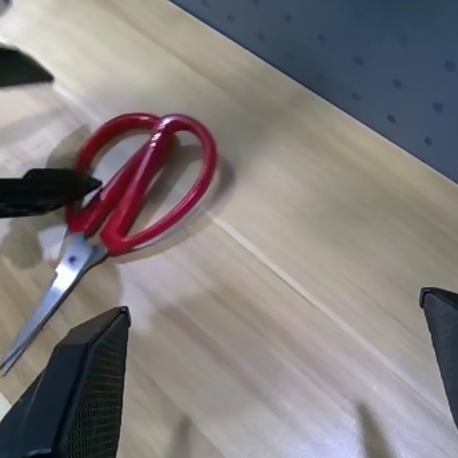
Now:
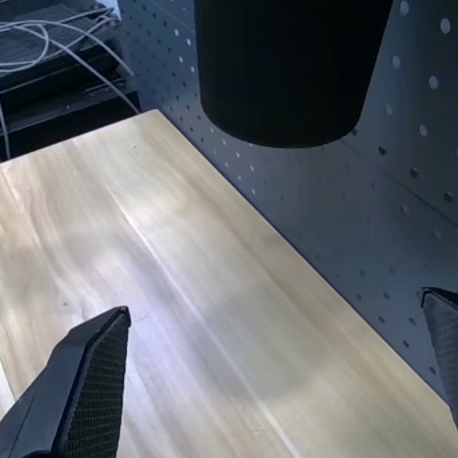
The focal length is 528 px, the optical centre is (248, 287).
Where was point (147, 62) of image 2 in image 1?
out of view
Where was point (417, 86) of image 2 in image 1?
out of view
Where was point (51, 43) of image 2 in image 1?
out of view
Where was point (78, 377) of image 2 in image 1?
on the gripper
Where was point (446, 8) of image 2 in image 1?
out of view
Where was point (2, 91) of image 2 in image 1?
out of view
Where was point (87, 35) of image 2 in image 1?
out of view
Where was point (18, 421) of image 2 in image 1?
on the gripper
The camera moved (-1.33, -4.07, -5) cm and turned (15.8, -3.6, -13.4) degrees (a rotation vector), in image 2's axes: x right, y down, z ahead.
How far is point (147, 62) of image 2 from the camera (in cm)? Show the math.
Match in image 1: out of view, so can't triangulate
Estimated depth ≈ 53.1 cm
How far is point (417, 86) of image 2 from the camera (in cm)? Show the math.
Match in image 1: out of view, so can't triangulate
Estimated depth ≈ 23.4 cm
